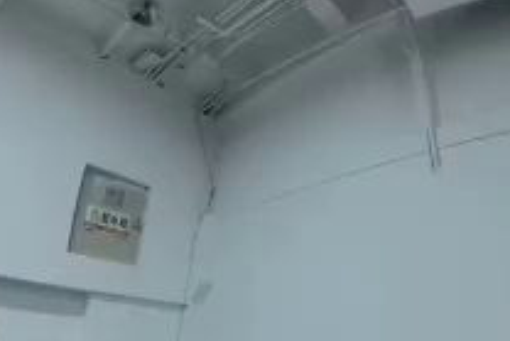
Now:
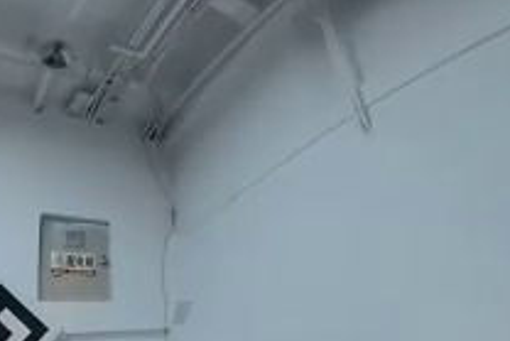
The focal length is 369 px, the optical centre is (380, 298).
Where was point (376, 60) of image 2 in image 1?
[456, 104]
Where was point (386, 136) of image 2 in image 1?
[453, 180]
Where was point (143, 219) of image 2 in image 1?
[182, 191]
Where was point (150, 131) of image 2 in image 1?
[207, 106]
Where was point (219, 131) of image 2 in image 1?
[280, 126]
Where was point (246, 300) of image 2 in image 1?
[278, 296]
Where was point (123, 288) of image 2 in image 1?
[151, 255]
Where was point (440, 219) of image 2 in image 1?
[489, 270]
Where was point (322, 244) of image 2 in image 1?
[370, 263]
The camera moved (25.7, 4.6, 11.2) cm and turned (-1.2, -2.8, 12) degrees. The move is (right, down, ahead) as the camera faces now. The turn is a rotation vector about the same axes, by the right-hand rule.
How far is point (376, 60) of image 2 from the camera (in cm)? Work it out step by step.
In image 1: (456, 104)
Lens distortion: too large to triangulate
Depth by eye ~ 147.1 cm
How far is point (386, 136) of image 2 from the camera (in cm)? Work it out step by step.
In image 1: (453, 180)
Lens distortion: too large to triangulate
Depth by eye ~ 143.7 cm
